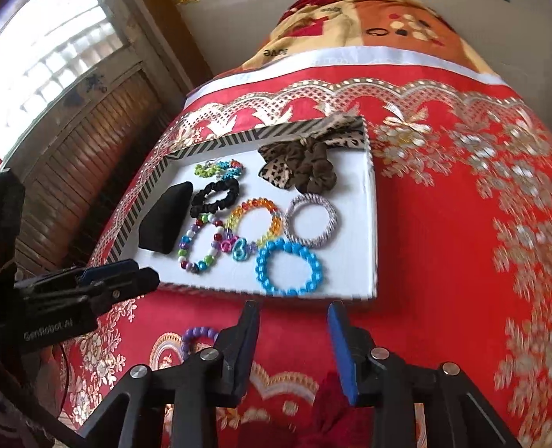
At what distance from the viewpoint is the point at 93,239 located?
47.9cm

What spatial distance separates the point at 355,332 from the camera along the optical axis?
8.6 centimetres

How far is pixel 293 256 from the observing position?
218 mm

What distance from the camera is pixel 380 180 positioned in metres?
0.239

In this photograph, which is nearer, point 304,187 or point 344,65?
point 304,187

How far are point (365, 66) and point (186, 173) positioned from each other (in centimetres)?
35.3

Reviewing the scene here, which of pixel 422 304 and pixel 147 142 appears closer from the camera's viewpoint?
pixel 422 304

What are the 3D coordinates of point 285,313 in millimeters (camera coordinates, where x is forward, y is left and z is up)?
(191, -8, -74)

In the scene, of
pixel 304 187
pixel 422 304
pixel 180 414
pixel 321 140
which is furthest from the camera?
pixel 321 140

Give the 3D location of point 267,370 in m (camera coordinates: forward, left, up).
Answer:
(0.167, 0.008, -0.116)

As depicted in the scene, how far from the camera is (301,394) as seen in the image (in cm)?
14.7

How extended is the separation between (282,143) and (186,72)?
0.663 metres

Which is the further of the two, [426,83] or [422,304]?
[426,83]

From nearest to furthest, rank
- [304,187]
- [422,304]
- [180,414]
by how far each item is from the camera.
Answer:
[180,414] → [422,304] → [304,187]

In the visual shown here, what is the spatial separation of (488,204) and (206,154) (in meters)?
0.390

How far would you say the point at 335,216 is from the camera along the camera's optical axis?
0.224 meters

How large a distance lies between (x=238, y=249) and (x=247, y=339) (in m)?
0.155

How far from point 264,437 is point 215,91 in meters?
0.570

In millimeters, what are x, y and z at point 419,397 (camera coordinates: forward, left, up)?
(54, -48, -57)

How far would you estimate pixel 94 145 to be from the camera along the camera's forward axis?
0.462 meters

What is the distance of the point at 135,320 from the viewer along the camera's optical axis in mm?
243

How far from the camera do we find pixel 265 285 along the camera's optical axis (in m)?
0.207

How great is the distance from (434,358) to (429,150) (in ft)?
0.766
